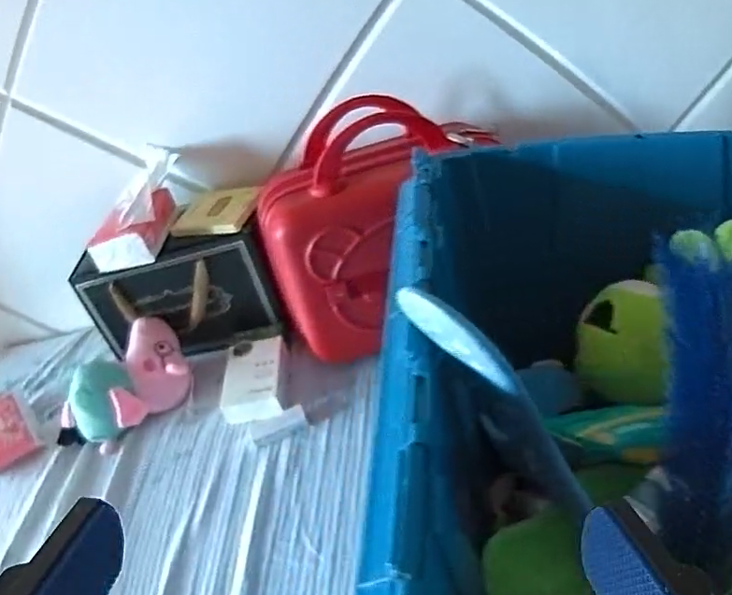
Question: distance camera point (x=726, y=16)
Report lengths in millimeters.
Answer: 606 mm

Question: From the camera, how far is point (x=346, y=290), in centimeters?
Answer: 65.4 cm

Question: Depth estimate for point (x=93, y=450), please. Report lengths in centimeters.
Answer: 70.9 cm

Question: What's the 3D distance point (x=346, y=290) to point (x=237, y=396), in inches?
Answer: 7.6 in

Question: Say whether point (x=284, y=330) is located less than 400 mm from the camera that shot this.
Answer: No

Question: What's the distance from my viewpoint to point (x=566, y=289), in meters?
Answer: 0.534 m

